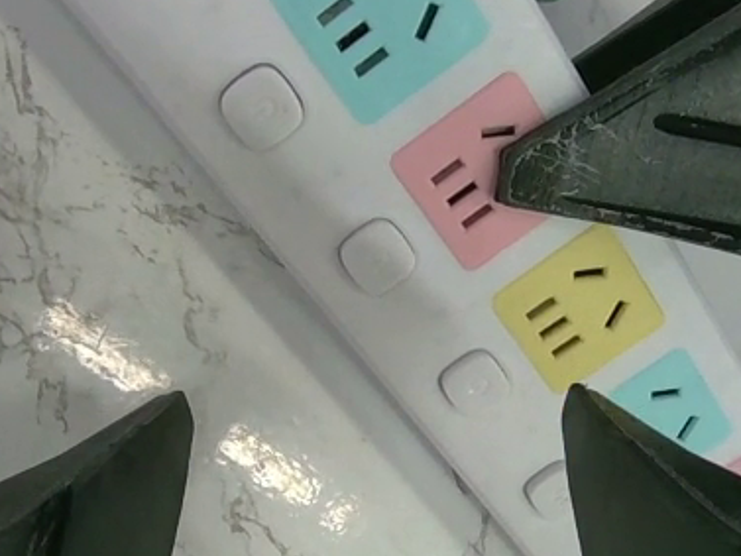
Moving sideways, through which edge could the yellow outlet leave the frame only after the longer trip: right or left?
left

A robot computes the horizontal offset from the socket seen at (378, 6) to the yellow outlet in image pixels, with x increasing rightward. Is that offset negative or positive?
positive

